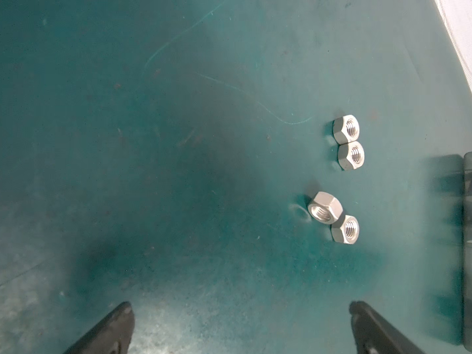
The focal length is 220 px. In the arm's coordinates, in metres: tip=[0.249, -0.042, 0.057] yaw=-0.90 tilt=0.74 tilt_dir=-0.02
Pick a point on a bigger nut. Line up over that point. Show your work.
Bigger nut: pixel (325, 207)
Going straight down, the gripper lands at: (198, 285)
Gap right in the picture ~ 0.094 m
Gap up in the picture ~ 0.046 m
Picture right, in the arm's axes = (cos(yaw), sin(yaw)) = (cos(-0.90), sin(-0.90)) = (0.622, -0.783)
Picture up, in the arm's axes = (-sin(yaw), cos(yaw)) = (0.783, 0.622)
Move = gap right * picture right + gap up * picture up = 0.094 * (0.622, -0.783) + 0.046 * (0.783, 0.622) = (0.094, -0.045) m
New position = tip + move = (0.249, -0.042) + (0.094, -0.045) = (0.343, -0.087) m
Distance to move = sqrt(0.094**2 + (-0.045)**2) = 0.104 m
Already lined up (within 0.02 m)? 0.104 >= 0.02, so no
